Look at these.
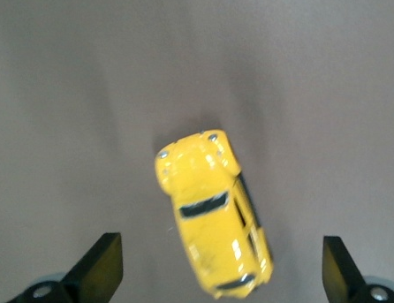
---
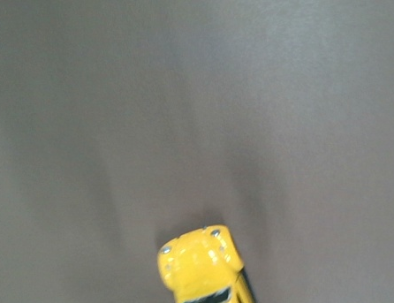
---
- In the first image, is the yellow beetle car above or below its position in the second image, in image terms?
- above
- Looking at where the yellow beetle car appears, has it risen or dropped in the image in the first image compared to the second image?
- risen
